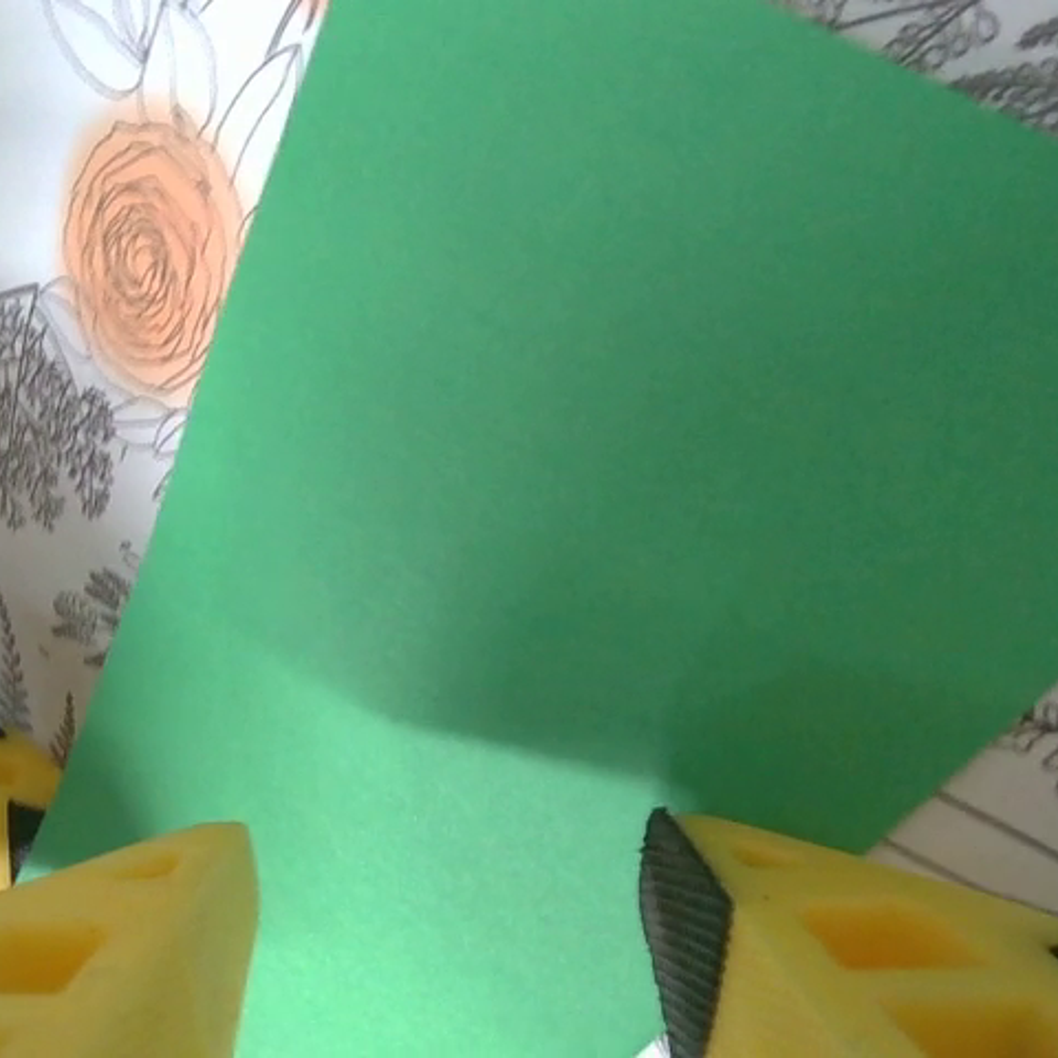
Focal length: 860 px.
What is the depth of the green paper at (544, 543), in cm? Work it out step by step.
Physical span ~ 10.0 cm
Endpoints: (193, 420), (1019, 709)
Span in pixels = sqrt((1019 - 193)**2 + (709 - 420)**2) = 875 px
Depth = focal length * physical span / span in pixels = 860 * 10.0 / 875 = 9.8 cm
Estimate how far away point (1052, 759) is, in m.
0.08
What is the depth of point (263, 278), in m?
0.11
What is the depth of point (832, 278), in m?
0.08
